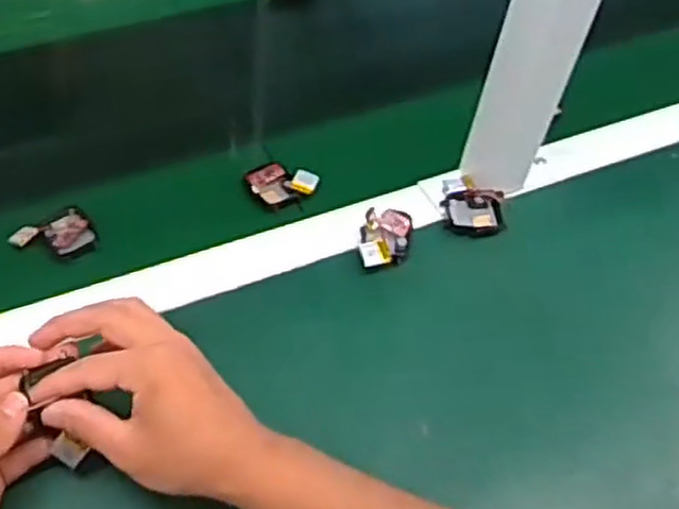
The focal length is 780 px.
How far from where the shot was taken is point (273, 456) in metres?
0.434

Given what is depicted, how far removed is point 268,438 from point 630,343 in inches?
11.18

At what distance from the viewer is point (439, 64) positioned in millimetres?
956

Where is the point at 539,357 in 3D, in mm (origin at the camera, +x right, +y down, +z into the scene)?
(135, 68, 571)

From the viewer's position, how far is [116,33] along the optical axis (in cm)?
121.2

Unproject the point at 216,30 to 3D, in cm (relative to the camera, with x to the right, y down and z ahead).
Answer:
(-21.3, -38.4, 128.3)

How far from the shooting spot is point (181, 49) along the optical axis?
1277 millimetres

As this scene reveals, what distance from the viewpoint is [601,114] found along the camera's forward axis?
2.155m

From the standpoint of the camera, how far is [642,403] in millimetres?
552

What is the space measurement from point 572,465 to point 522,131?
23.7 centimetres

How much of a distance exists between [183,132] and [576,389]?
942 mm

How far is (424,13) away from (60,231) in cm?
53.5

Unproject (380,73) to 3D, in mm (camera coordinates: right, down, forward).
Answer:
(48, -230, 974)

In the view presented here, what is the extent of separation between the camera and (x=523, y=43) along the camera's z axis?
1.782 ft

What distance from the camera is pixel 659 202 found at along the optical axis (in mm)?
669

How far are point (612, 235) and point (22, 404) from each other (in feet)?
1.493

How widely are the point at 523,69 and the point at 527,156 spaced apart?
0.085m

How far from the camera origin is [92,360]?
0.430m
